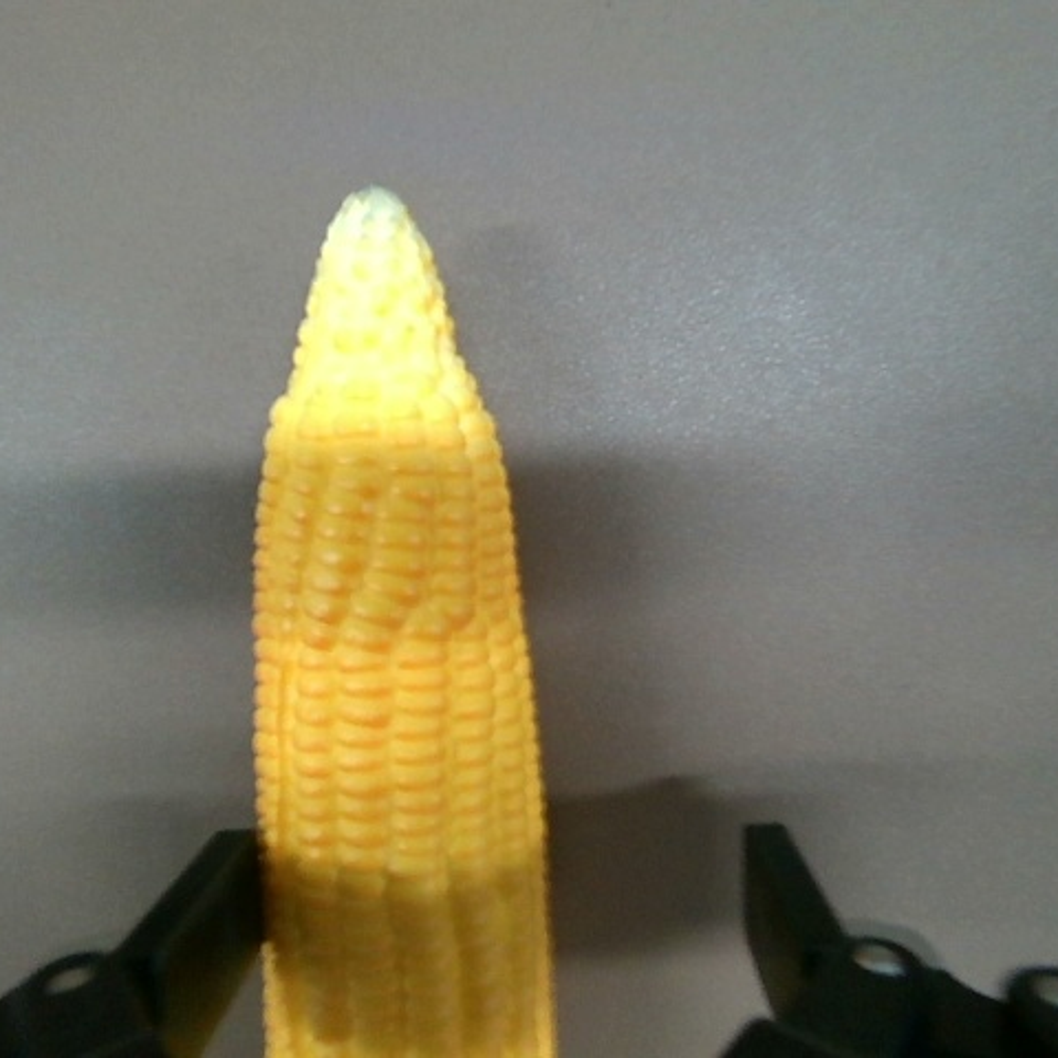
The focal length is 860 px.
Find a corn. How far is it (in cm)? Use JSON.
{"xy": [393, 664], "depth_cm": 13.3}
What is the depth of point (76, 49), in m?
0.146
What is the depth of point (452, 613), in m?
0.134
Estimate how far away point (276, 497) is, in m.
0.137
